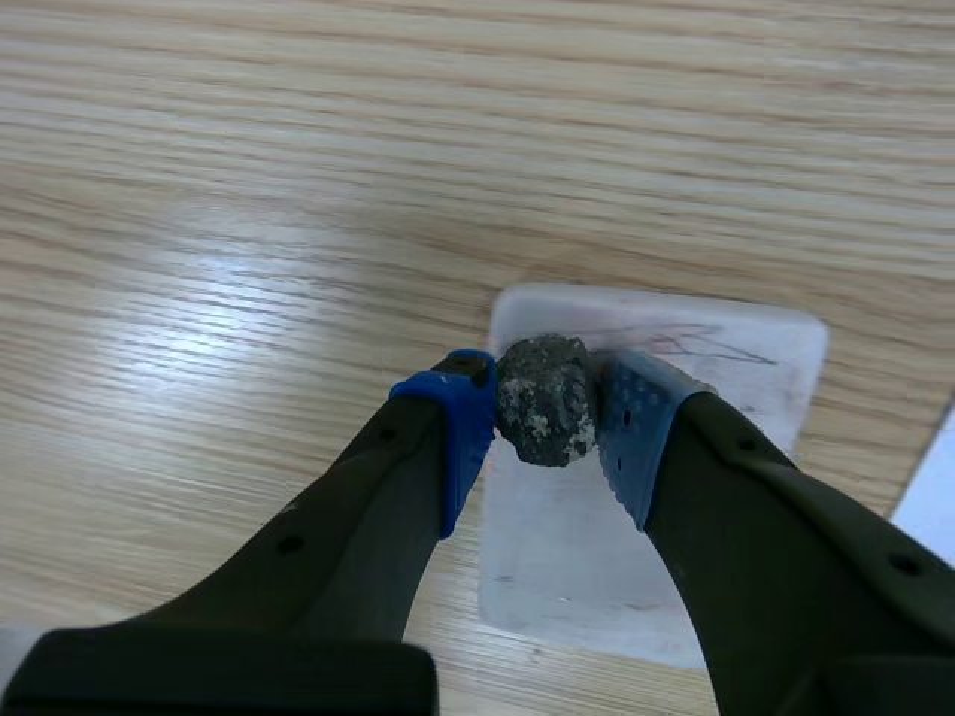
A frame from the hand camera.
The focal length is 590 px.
A gripper closing on the dark grey speckled mineral at (545, 399) needs an opening of about 2.2 centimeters.
The white streak plate at (746, 373) lies at roughly 11.8 centimeters from the camera.
In the real world, the longest dimension of the dark grey speckled mineral at (545, 399) is about 3.1 centimeters.
By my estimate, the dark grey speckled mineral at (545, 399) is 12.7 centimeters from the camera.
